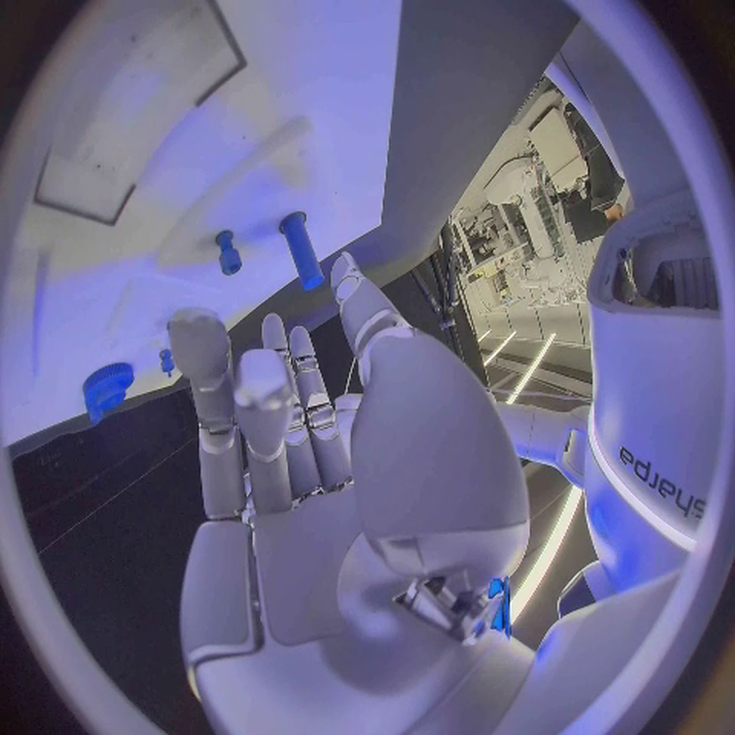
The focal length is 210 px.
Under 5.1 cm from the camera, the peg at (300,250)? (Y/N)
N.
Let me know whether the spot at pixel (421,150) is farther from the camera than 30 cm. (Y/N)
N.
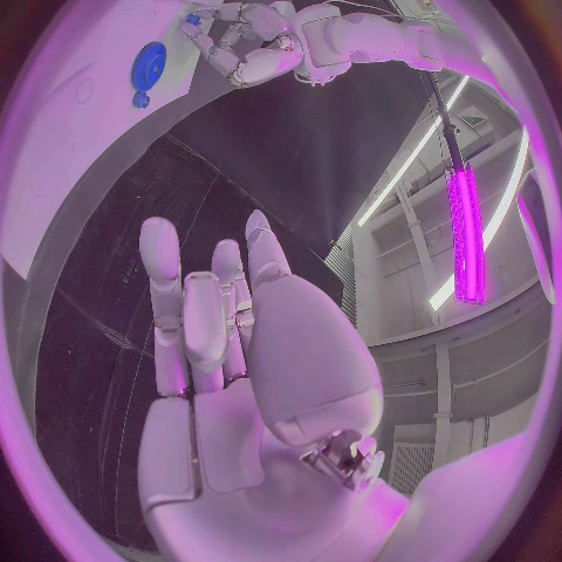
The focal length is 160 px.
Under 200 cm from the camera, the spot at pixel (326,231)? (Y/N)
Y.
Let me know whether the spot at pixel (205,123) is farther from the camera than 100 cm. (Y/N)
N.
